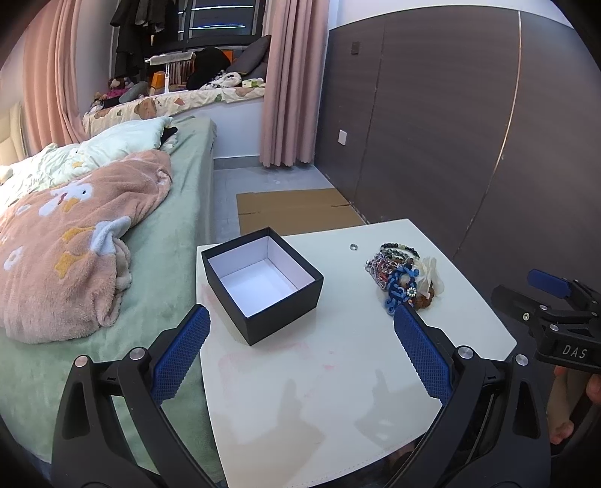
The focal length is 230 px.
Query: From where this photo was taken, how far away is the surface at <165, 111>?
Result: About 1276 mm from the camera.
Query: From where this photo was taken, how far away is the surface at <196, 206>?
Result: About 504 mm from the camera.
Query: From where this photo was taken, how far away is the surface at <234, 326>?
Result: About 262 mm from the camera.
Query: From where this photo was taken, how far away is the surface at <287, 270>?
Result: About 320 mm from the camera.
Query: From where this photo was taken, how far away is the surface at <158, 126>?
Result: About 697 mm from the camera.
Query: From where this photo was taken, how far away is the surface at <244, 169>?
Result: About 1755 mm from the camera.
